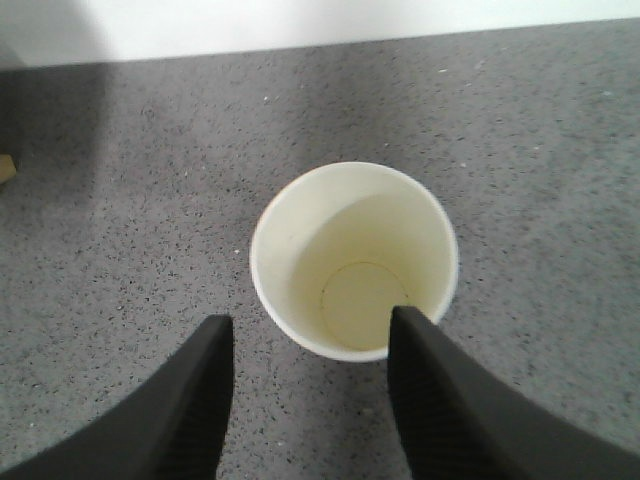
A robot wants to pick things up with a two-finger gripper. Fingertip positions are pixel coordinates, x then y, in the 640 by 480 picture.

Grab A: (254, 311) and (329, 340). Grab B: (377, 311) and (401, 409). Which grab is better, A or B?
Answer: B

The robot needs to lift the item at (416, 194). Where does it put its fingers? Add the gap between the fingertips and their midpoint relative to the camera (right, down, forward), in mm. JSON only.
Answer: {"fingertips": [[391, 299], [486, 271]], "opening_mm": 47, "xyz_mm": [62, 32, 237]}

